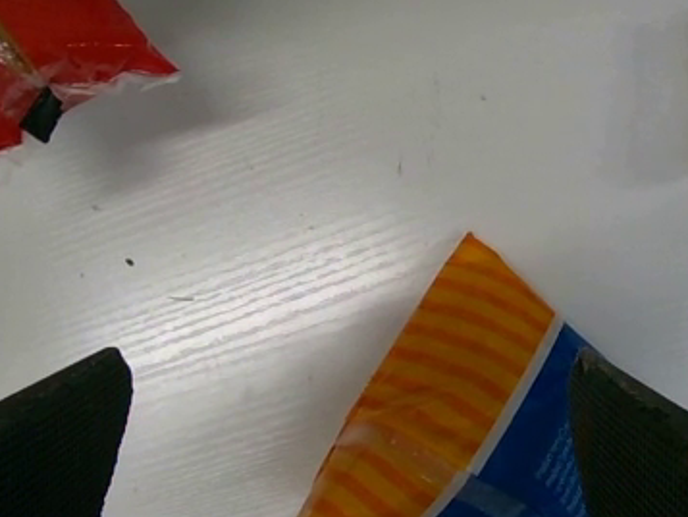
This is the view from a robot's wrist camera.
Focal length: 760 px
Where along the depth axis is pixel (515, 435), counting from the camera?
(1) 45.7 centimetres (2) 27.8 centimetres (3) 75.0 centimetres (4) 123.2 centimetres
(2) 27.8 centimetres
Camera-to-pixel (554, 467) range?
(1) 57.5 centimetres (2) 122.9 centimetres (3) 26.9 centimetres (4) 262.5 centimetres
(3) 26.9 centimetres
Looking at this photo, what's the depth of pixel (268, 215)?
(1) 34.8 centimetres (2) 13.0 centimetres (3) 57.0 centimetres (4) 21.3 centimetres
(1) 34.8 centimetres
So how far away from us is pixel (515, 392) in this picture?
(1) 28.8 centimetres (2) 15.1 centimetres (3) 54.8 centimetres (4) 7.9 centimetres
(1) 28.8 centimetres
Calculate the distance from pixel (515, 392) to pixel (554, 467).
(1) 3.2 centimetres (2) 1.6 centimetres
(1) 3.2 centimetres
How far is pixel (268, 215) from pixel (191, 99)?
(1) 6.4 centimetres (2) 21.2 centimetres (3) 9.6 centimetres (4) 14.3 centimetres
(1) 6.4 centimetres
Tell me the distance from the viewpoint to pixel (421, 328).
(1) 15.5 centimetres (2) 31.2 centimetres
(2) 31.2 centimetres
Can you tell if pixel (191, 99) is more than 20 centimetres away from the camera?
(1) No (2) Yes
(2) Yes
